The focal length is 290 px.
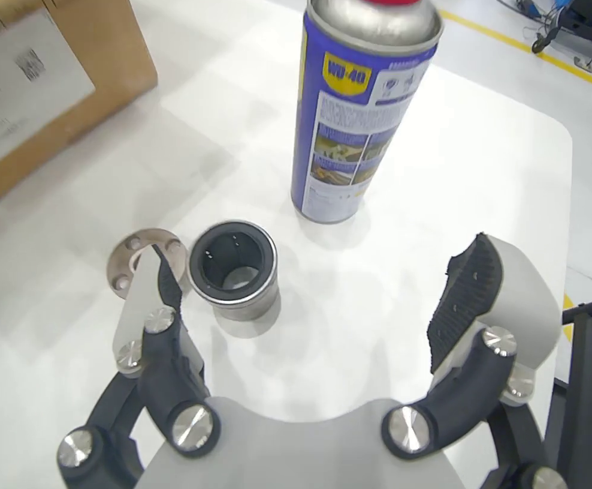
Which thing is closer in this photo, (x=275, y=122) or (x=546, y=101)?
(x=275, y=122)

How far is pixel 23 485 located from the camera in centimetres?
17.5

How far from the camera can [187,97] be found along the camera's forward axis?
11.94 inches

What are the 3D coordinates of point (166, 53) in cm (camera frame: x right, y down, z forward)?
(-15.6, -22.6, 33.0)

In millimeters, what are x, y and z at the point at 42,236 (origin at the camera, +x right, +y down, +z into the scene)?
(-209, -7, 238)

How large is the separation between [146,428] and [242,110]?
286 millimetres

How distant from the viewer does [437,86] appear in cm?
33.2

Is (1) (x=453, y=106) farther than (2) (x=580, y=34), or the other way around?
(2) (x=580, y=34)

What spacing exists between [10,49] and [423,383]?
38.2 centimetres

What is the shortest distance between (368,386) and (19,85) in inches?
13.55

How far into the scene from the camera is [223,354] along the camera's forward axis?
0.698 ft

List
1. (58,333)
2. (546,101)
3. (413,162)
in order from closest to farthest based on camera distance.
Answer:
1. (58,333)
2. (413,162)
3. (546,101)

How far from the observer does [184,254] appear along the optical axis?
0.220 metres

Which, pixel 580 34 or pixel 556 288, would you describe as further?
pixel 580 34

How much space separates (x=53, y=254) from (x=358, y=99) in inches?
10.10

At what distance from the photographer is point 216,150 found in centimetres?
27.9

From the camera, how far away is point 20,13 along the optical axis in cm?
17.8

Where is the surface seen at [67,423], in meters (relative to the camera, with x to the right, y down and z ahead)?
(-0.152, 0.118, 0.191)

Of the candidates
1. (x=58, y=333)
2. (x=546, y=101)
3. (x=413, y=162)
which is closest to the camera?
(x=58, y=333)

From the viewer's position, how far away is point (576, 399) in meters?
0.375

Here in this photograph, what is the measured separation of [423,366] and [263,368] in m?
0.121

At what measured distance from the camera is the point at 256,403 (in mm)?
202

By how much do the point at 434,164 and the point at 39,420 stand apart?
38.2 centimetres
